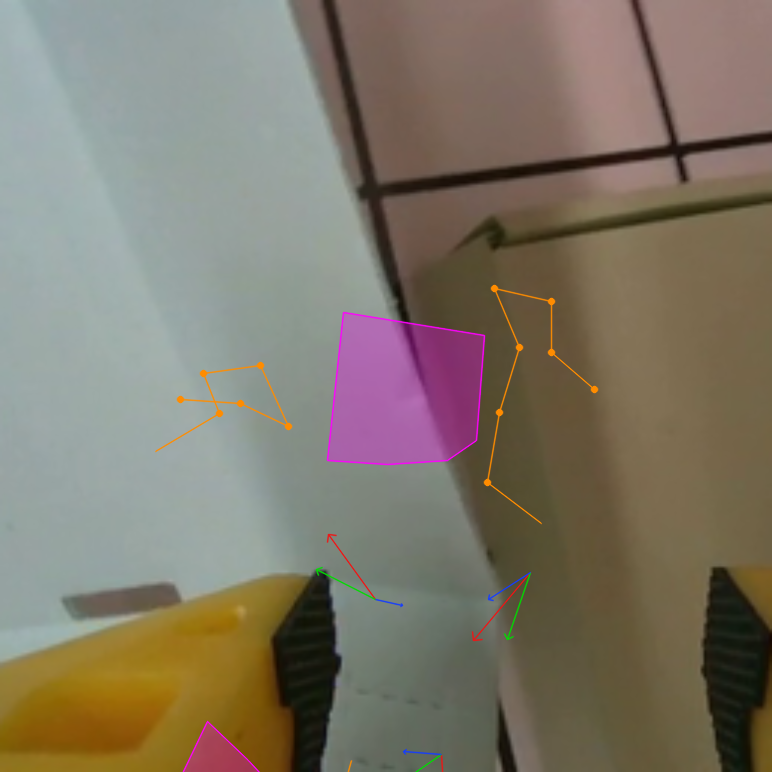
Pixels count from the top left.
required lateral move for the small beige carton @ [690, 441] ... Right
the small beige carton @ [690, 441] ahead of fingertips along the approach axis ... 4.5 inches
